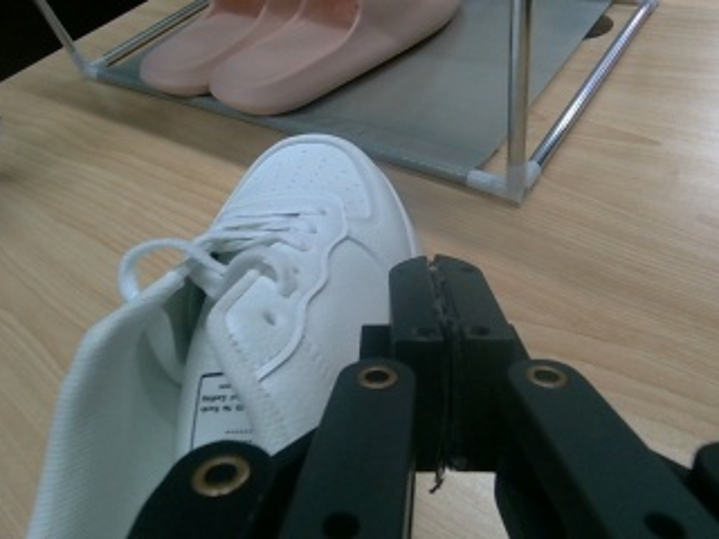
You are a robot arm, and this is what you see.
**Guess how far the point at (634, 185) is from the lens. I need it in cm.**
26.4 cm.

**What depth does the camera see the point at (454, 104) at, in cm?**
34.6 cm.

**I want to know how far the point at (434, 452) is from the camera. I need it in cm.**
8.0 cm.

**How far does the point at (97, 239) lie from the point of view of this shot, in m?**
0.340 m.

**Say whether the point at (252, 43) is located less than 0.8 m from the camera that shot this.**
Yep.

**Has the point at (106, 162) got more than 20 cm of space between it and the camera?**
Yep.

